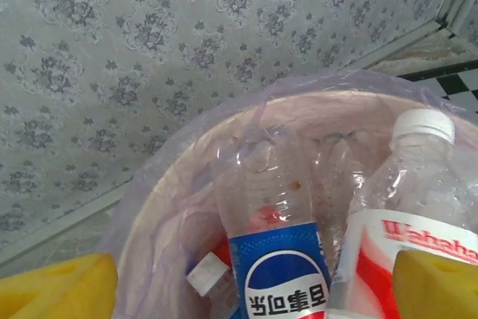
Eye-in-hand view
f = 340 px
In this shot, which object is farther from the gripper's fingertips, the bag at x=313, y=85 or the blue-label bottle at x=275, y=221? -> The bag
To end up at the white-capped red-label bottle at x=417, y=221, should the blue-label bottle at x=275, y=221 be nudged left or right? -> Right
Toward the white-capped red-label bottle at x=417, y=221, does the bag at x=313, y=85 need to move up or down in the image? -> Down
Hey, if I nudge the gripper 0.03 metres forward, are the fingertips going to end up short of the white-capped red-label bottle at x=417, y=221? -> Yes
